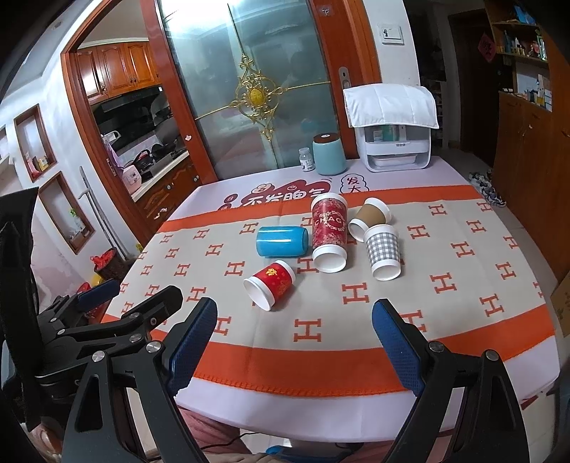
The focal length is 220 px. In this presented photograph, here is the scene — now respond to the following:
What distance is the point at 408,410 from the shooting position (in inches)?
8.23

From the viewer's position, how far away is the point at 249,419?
9.84 inches

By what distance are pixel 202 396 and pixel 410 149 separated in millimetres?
858

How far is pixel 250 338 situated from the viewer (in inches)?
14.20

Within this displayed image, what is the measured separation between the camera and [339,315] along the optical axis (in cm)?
35.9

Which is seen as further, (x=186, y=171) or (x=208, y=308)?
(x=186, y=171)

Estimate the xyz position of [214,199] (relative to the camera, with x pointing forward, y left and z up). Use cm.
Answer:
(83.6, 32.5, 18.3)

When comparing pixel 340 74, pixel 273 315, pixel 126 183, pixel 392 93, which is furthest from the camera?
pixel 126 183

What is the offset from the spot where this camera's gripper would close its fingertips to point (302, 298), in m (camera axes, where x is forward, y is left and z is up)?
(0.274, -0.013, -0.064)

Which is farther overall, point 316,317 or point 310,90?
point 310,90

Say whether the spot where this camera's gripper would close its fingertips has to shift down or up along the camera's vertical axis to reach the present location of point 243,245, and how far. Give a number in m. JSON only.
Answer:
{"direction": "up", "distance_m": 0.033}

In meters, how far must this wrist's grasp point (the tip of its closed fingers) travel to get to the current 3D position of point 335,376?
0.228

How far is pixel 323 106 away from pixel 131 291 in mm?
958

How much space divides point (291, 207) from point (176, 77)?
79.4cm

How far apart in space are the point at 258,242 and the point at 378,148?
0.491m

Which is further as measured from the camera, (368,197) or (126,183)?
(126,183)

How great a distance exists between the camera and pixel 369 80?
0.602 m

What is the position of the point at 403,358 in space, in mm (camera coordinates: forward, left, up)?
(77, -47, -49)

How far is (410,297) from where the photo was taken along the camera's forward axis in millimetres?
345

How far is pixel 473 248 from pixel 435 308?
195 millimetres

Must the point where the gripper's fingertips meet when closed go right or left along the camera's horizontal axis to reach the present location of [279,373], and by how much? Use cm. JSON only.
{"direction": "left", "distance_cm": 2.5}

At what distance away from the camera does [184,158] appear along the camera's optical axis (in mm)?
1878

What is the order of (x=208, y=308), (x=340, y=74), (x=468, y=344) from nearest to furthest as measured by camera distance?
(x=208, y=308) → (x=468, y=344) → (x=340, y=74)

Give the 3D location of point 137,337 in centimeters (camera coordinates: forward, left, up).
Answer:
(8.0, 7.8, -4.6)

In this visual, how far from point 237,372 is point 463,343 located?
0.378 metres

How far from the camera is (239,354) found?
1.119ft

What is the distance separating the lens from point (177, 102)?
2.358ft
